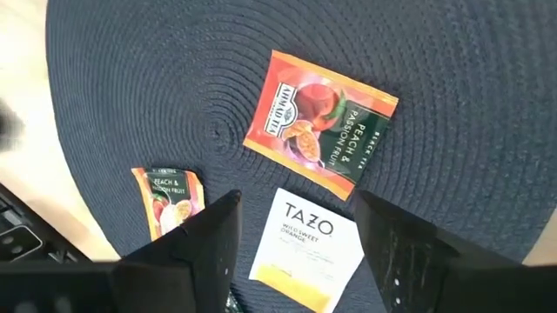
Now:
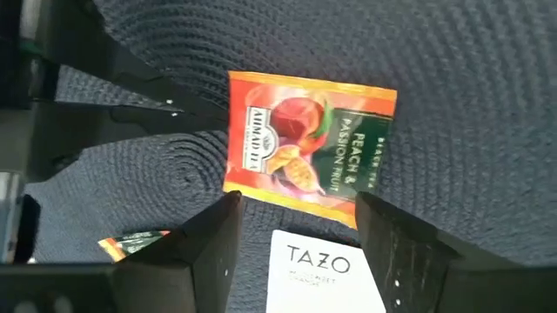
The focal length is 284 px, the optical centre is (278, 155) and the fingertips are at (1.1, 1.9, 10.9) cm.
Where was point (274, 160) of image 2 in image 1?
[290, 129]
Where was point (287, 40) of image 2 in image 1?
[325, 36]
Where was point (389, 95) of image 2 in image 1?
[392, 100]
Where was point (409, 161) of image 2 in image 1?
[399, 154]
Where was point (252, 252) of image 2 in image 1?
[257, 204]
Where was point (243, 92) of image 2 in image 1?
[279, 70]
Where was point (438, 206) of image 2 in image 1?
[414, 195]
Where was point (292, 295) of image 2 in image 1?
[282, 246]
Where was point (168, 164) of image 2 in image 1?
[204, 117]
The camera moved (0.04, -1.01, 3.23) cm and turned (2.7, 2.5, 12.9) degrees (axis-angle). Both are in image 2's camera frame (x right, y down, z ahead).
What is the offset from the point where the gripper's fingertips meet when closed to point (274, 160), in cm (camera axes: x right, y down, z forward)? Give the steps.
Same point in image 1: (290, 129)
Lens distortion: small
With the camera's turn undone = (290, 129) rotated by (-2.7, -2.5, -12.9) degrees = (273, 142)
Parallax in y = 142 - 160 = -18 px
Pixels from centre = 142 - 155 = -13 px
Depth = (focal length × move down - pixels from centre × move ahead) / parallax = (284 × (-1.01) - (-13) × 3.23) / (-18) = (-286.84 - (-41.99)) / (-18) = -244.85 / (-18) = 13.6 cm
Right of the camera = (x - centre x) × depth / focal length = (274 - 278) × 13.6 / 284 = -0.2 cm
Down from the camera = (y - centre y) × depth / focal length = (160 - 155) × 13.6 / 284 = 0.2 cm
Offset = (right, down, depth) - fingertips = (-0.2, 0.2, 13.6) - (1.1, 1.9, 10.9) = (-1.3, -1.7, 2.7) cm
Between the fingers? no
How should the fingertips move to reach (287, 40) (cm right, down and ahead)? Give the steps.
Same point in image 1: (325, 36)
Lens distortion: small
With the camera's turn undone = (325, 36) rotated by (-2.7, -2.5, -12.9) degrees = (286, 46)
Parallax in y = 46 - 40 = 6 px, too small to triangulate
Estimated depth ≈ 12.5 cm
Right of the camera = (x - centre x) × depth / focal length = (287 - 278) × 12.5 / 284 = 0.4 cm
Down from the camera = (y - centre y) × depth / focal length = (40 - 155) × 12.5 / 284 = -5.1 cm
Offset = (right, down, depth) - fingertips = (0.4, -5.1, 12.5) - (1.1, 1.9, 10.9) = (-0.7, -7.0, 1.6) cm
Between the fingers? no
